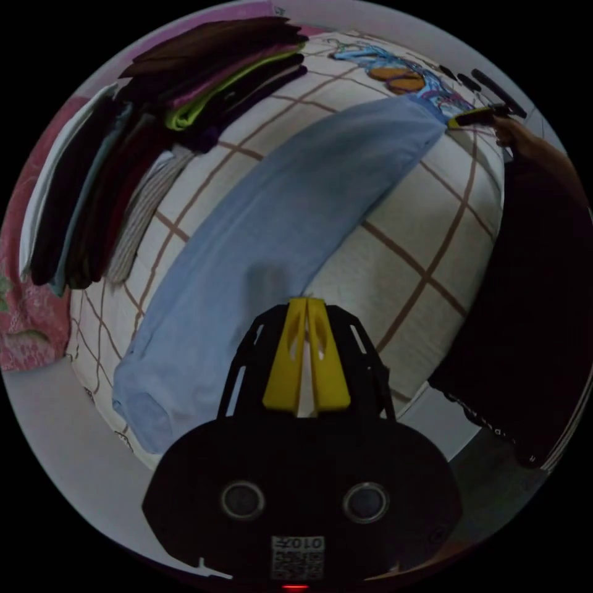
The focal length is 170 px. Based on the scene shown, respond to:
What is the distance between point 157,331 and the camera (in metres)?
0.29

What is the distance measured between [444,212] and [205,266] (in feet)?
1.49

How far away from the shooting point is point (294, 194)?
9.72 inches

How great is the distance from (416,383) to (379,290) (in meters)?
0.20

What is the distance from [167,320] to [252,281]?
204 millimetres

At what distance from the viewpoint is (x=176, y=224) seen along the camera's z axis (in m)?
0.27

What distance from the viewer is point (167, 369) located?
0.942ft

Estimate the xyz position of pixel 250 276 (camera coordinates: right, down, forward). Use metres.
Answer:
(-0.077, -0.041, 0.264)

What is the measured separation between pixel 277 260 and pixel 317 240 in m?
0.07

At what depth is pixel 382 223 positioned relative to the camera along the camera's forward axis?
9.85 inches

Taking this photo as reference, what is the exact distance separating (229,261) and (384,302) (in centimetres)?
26.0

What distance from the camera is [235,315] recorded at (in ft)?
0.88

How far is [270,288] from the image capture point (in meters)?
0.26

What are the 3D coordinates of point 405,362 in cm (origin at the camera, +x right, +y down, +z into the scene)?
(18.6, 10.5, 26.1)

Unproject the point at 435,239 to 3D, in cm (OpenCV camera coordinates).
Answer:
(24.6, -11.4, 24.2)

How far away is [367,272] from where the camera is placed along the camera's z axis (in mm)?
258

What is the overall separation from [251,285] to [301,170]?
21.1 centimetres

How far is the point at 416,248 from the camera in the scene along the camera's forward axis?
248 millimetres
